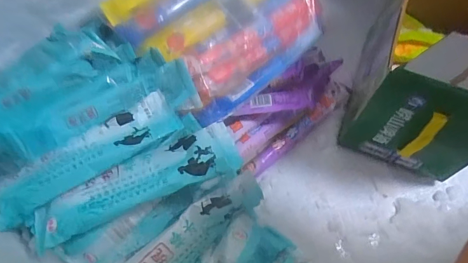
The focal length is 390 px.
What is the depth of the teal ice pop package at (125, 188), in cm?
36.4
